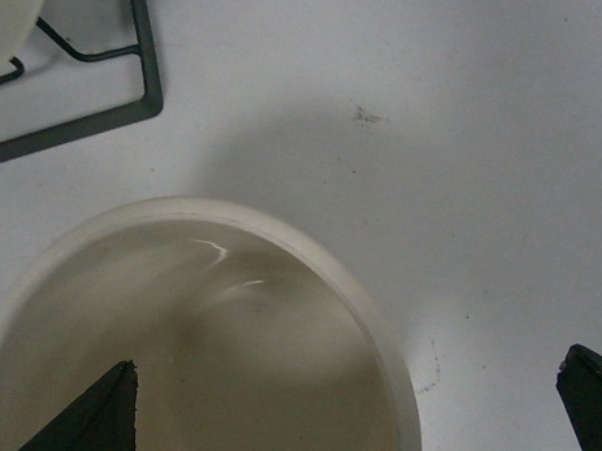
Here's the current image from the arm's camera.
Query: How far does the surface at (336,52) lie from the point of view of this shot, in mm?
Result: 198 millimetres.
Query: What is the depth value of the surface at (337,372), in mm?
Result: 176 millimetres.
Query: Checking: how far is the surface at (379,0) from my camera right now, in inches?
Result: 7.8 inches.
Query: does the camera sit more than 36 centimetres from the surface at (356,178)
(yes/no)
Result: No.
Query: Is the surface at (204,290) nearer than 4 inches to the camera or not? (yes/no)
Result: No.
